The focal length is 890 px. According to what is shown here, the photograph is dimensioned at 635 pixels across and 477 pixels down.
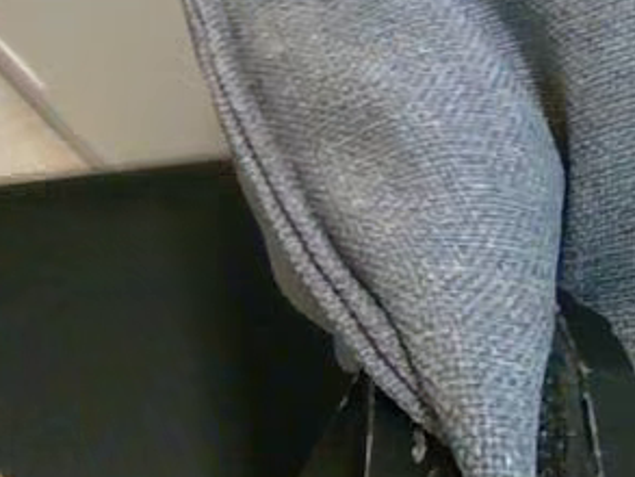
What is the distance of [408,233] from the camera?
0.284 ft

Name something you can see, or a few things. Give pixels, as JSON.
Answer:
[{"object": "black seat", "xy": [55, 395]}]

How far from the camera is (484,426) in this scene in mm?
74

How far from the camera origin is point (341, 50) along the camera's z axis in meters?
0.100

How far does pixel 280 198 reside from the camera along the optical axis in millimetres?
99

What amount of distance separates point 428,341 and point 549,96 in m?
0.040

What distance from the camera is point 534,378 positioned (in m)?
0.079

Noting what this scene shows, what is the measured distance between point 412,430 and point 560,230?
0.119ft

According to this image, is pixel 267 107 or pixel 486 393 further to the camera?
pixel 267 107

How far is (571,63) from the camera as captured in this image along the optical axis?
102 mm

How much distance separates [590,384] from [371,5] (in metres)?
0.049

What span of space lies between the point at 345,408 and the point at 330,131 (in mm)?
31

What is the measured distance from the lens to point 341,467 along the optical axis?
0.254 ft

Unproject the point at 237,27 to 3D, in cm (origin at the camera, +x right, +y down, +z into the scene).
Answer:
(-1.0, -2.7, 11.2)

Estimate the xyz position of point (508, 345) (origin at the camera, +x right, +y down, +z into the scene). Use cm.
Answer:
(1.7, 1.0, 8.0)

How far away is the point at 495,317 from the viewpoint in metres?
0.081

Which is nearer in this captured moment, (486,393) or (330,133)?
(486,393)

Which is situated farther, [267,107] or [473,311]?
[267,107]
